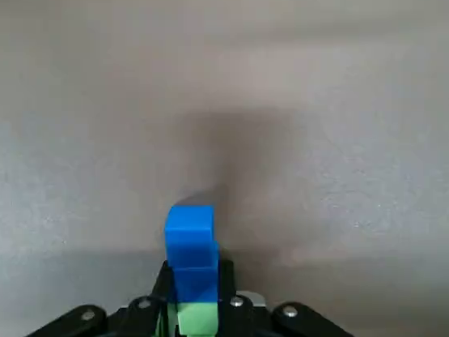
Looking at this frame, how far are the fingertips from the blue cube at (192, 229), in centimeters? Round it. 5
